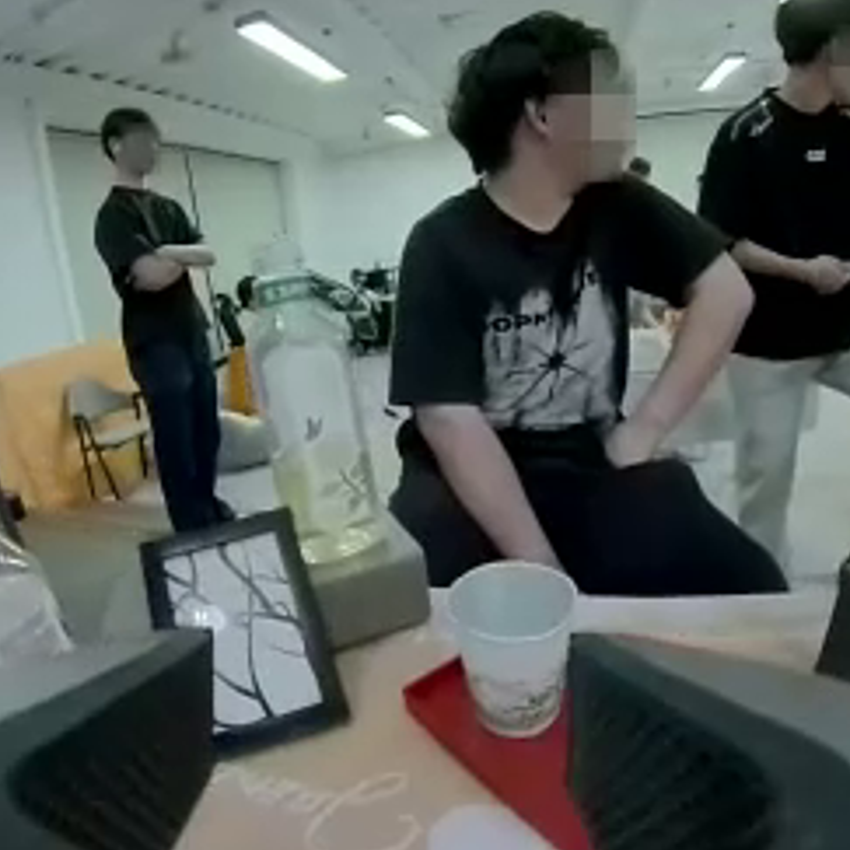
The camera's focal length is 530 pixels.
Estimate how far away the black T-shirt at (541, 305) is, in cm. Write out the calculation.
True size ≈ 36.0 cm
Edges: (417, 228), (625, 357)
Apparent size = √((625 - 417)² + (357 - 228)²) = 245 px
Distance = focal length · true size / apparent size = 530 · 36.0 / 245 = 77.9 cm
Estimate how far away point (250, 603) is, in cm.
32.9
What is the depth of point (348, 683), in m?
0.33
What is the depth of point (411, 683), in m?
0.30
